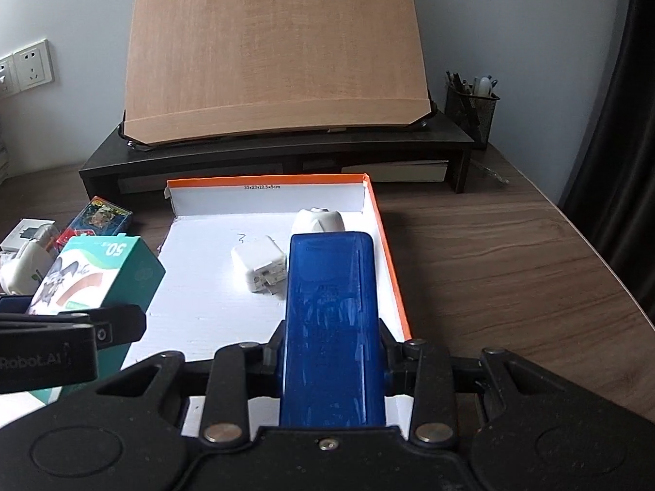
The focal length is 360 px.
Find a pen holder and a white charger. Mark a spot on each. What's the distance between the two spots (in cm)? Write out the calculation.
Pen holder: pixel (470, 113), depth ≈ 53.3 cm
White charger: pixel (257, 261), depth ≈ 30.9 cm
Gap across the image ≈ 37.0 cm
Depth gap = 53.3 - 30.9 = 22.4 cm
Total distance = √(gap across the image² + depth gap²) = √(37.0² + 22.4²) = 43.3 cm
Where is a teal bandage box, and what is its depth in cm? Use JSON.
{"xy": [96, 272], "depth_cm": 15.7}
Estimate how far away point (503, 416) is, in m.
0.06
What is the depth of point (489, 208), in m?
0.43
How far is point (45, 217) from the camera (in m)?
0.42
